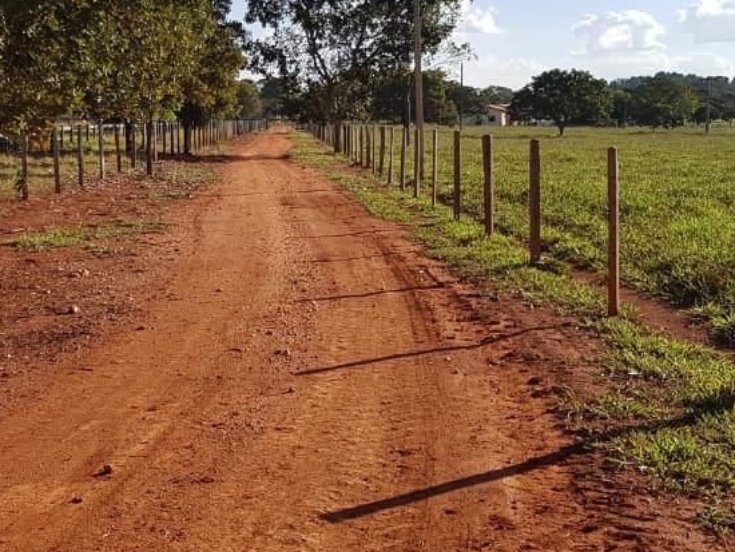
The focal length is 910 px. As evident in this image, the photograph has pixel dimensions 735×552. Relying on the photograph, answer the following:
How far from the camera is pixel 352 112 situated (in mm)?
62176

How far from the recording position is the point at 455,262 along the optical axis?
42.8ft

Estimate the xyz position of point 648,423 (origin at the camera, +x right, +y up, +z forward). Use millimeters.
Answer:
(1824, -931, 6595)

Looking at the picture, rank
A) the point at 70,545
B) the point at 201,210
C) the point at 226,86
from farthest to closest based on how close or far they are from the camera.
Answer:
the point at 226,86
the point at 201,210
the point at 70,545

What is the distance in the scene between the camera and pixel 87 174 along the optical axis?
28375 mm

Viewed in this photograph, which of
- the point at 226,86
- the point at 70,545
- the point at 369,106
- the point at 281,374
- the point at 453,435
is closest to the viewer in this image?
the point at 70,545

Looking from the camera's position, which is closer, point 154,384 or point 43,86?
point 154,384

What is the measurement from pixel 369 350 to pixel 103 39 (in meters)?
4.18

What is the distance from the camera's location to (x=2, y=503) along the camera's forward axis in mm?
4941

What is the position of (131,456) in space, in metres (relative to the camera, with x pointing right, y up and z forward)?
(-1.46, -1.10, 5.69)

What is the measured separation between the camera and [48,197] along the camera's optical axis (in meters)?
21.9

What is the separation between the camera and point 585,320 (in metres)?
9.62

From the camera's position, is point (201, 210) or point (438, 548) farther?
point (201, 210)

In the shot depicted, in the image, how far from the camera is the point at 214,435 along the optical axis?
614 centimetres

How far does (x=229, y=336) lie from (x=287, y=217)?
10.0m

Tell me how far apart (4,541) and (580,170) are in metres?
29.0

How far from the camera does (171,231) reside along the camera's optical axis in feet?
53.1

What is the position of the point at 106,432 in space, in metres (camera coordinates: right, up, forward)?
(-1.75, -1.03, 6.12)

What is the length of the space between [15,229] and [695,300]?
1112cm

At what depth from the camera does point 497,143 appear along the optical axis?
223ft

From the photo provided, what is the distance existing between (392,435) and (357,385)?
44.7 inches

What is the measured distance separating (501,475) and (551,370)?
2307 mm

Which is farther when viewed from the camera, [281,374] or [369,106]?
[369,106]
